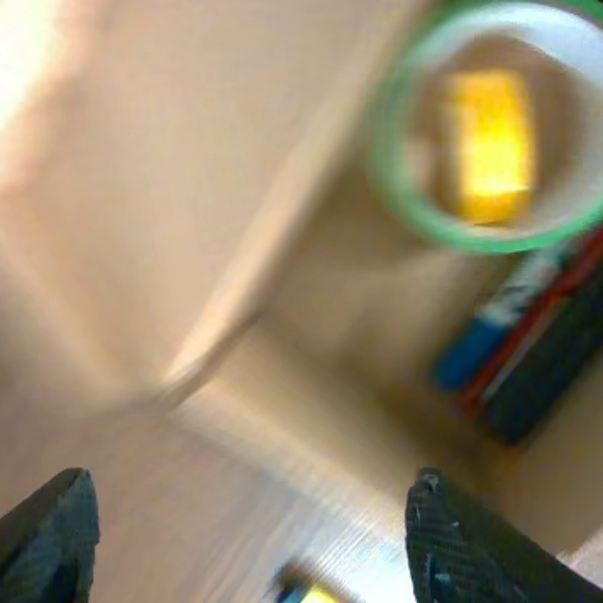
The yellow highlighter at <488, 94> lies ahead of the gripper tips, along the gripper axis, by 14.4 centimetres.
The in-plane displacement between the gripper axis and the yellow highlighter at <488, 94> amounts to 8.5 centimetres right and 5.2 centimetres up.
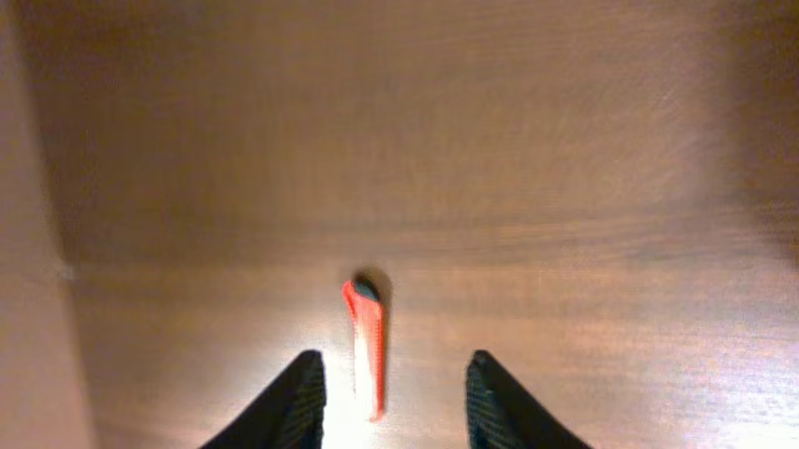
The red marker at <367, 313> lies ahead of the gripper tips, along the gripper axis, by 23.8 centimetres.
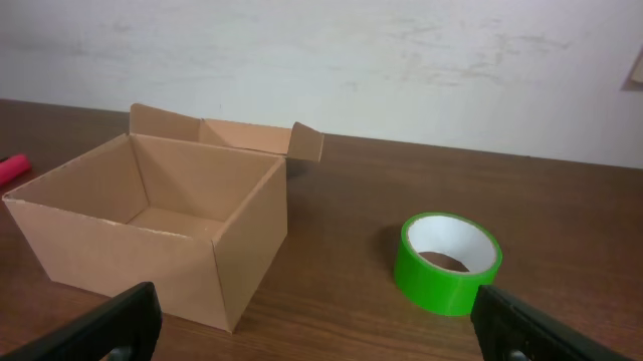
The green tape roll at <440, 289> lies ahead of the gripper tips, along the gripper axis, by 14.2 centimetres.
